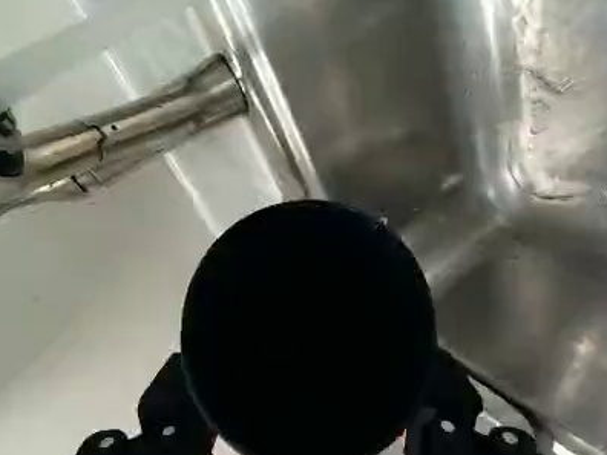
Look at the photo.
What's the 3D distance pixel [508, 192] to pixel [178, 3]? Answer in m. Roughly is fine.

0.38 m

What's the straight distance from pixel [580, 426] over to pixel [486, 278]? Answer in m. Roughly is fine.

0.15 m

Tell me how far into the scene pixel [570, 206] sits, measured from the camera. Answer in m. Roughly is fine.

0.36 m

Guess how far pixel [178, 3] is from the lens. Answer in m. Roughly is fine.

0.14 m

